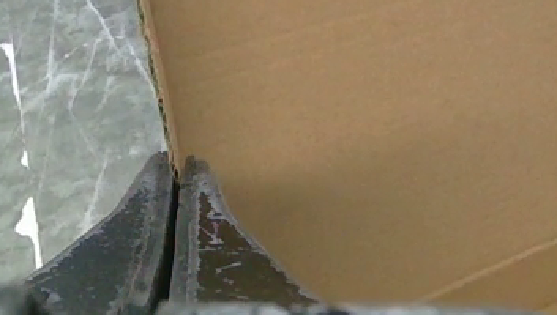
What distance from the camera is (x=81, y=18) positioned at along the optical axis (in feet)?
1.326

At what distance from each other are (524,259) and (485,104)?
0.069 m

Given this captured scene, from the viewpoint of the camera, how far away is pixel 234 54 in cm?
17.7

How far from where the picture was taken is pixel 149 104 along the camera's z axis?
0.370 m

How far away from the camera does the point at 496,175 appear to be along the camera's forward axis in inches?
9.23

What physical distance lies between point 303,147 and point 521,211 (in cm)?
9.3

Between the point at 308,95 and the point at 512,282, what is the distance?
0.418 ft

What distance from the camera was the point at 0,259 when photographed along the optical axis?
0.307 metres

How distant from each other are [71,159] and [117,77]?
0.061m

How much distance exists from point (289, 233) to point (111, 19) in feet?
0.814

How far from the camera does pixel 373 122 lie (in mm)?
205

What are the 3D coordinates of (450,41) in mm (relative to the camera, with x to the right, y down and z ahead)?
(50, -35, 205)

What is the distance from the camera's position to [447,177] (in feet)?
0.742

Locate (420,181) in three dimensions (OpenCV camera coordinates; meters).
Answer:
(0.044, 0.007, 0.222)

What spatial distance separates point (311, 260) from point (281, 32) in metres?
0.075

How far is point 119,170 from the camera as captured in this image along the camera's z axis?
1.124ft

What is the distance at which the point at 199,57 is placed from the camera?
0.567ft

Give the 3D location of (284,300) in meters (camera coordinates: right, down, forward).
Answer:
(0.000, 0.016, 0.079)
